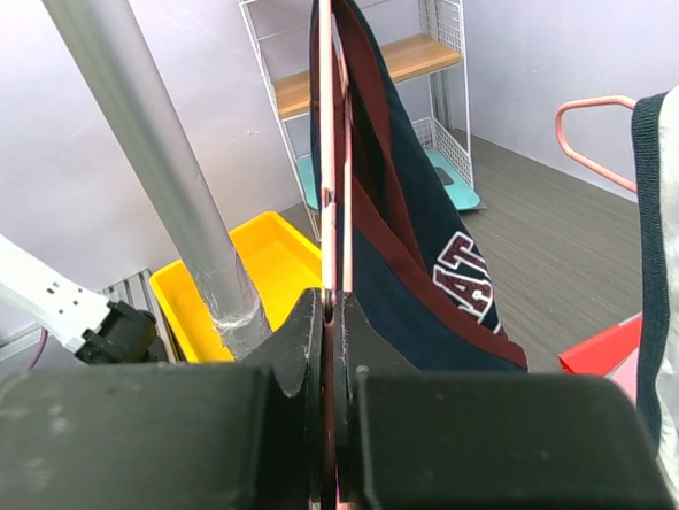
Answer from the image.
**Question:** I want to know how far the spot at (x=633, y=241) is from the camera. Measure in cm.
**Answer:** 64.7 centimetres

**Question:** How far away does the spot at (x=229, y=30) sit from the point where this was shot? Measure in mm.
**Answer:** 751 millimetres

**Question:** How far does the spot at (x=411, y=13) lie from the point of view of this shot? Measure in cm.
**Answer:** 80.7 centimetres

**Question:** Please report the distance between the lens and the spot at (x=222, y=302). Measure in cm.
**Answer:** 18.3 centimetres

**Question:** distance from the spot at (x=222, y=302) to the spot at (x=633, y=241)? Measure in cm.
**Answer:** 66.5 centimetres

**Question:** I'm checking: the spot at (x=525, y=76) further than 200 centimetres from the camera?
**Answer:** no

